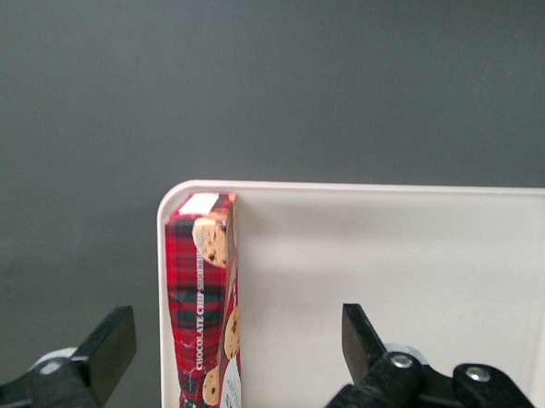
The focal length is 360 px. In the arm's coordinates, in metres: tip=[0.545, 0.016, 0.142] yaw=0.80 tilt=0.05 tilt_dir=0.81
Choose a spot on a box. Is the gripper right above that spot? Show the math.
Box: pixel (202, 316)
Where the gripper would land: (237, 245)
Gap right in the image ≈ -0.019 m
Gap up in the image ≈ -0.023 m
Image right, in the arm's axes = (cos(yaw), sin(yaw)) = (cos(0.80), sin(0.80)) = (0.697, 0.717)
Image up, in the arm's axes = (-sin(yaw), cos(yaw)) = (-0.717, 0.697)
Move = gap right · image right + gap up · image up = -0.019 · (0.697, 0.717) + (-0.023) · (-0.717, 0.697) = (0.003, -0.030) m
Goal = tip + move = (0.545, 0.016) + (0.003, -0.030) = (0.548, -0.014) m
Length of the move = √(0.003² + (-0.030)²) = 0.030 m
Lined up (within 0.02 m)? 0.030 ≥ 0.02, so no
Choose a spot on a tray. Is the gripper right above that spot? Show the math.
Tray: pixel (406, 270)
Where the gripper would land: (237, 245)
Gap right in the image ≈ 0.146 m
Gap up in the image ≈ -0.041 m
Image right, in the arm's axes = (cos(yaw), sin(yaw)) = (cos(0.80), sin(0.80)) = (0.697, 0.717)
Image up, in the arm's axes = (-sin(yaw), cos(yaw)) = (-0.717, 0.697)
Move = gap right · image right + gap up · image up = 0.146 · (0.697, 0.717) + (-0.041) · (-0.717, 0.697) = (0.131, 0.076) m
Goal = tip + move = (0.545, 0.016) + (0.131, 0.076) = (0.676, 0.092) m
Length of the move = √(0.131² + 0.076²) = 0.151 m
Lined up (within 0.02 m)? 0.151 ≥ 0.02, so no
